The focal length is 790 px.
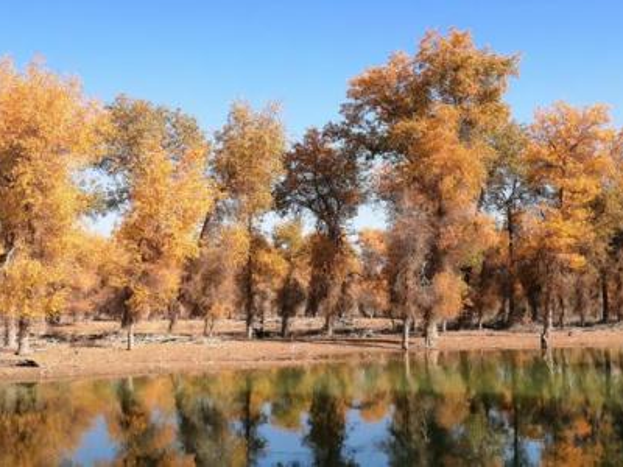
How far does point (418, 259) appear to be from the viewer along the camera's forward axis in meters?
49.0

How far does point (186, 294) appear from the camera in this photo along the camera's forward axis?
5970cm

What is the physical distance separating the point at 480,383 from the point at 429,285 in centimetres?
1712

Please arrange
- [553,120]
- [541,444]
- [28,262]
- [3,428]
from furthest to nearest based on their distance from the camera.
[553,120], [28,262], [3,428], [541,444]

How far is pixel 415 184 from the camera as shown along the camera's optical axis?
52315 mm

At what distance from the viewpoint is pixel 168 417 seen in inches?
1044

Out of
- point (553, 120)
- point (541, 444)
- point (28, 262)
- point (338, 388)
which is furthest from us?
point (553, 120)

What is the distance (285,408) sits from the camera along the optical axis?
92.1ft

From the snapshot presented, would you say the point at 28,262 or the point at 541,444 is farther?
the point at 28,262

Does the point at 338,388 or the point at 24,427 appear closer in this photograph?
the point at 24,427

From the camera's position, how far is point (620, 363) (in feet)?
134

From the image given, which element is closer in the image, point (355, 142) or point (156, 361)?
point (156, 361)

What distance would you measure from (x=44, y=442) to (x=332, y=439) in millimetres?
8197

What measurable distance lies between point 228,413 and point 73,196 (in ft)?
68.5

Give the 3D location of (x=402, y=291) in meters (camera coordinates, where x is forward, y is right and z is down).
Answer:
(49.52, 5.72, 3.67)

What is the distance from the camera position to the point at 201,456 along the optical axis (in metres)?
20.5

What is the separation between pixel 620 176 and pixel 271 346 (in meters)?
33.7

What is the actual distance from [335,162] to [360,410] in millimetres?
35999

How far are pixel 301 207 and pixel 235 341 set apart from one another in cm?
1355

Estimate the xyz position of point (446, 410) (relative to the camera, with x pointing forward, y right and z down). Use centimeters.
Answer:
(2636, 451, 593)

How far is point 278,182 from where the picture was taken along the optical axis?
62633mm

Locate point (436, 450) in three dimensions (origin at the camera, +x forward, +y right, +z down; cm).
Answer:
(2002, 319, 553)

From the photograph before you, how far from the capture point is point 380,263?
184ft
